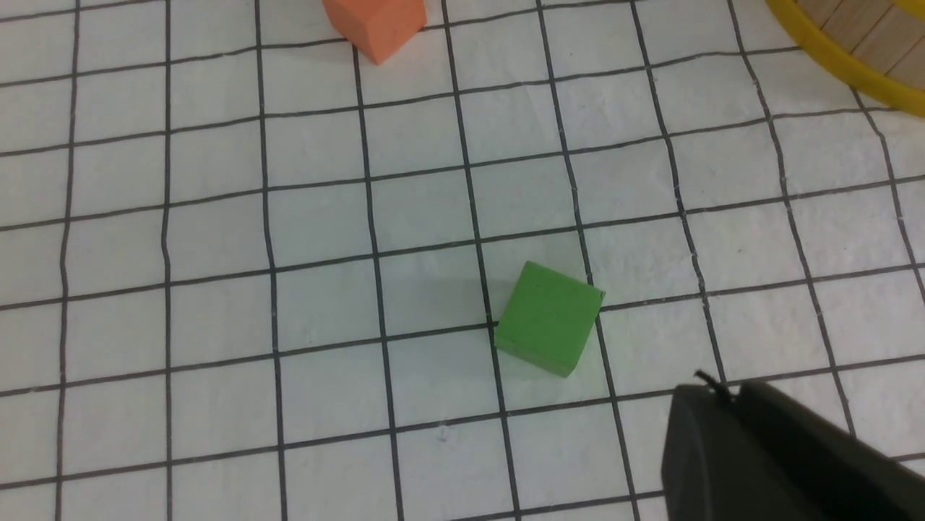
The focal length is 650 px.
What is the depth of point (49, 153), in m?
0.321
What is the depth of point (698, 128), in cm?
32.2
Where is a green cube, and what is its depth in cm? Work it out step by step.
Position in the image: (553, 305)
Opposite edges: (509, 302), (588, 336)
Size in the image = sqrt((588 - 509)^2 + (336 - 302)^2) = 86 px
Actual size ≈ 3.4 cm
Depth = focal length * actual size / size in the image = 650 * 3.4 / 86 = 25.7 cm
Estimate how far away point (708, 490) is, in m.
0.087
